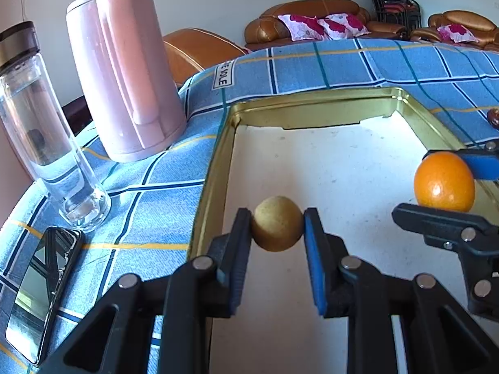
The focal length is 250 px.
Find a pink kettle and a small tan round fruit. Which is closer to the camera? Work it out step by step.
Pink kettle: pixel (125, 70), depth ≈ 19.8 cm
Small tan round fruit: pixel (277, 228), depth ≈ 10.5 cm
Depths: 10.5 < 19.8
Answer: small tan round fruit
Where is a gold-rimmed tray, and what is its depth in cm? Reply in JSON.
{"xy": [219, 152], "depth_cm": 20.2}
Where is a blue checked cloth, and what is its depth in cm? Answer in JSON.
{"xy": [366, 66], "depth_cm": 36.5}
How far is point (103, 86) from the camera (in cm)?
23.2
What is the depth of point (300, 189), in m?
0.208
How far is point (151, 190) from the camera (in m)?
0.234
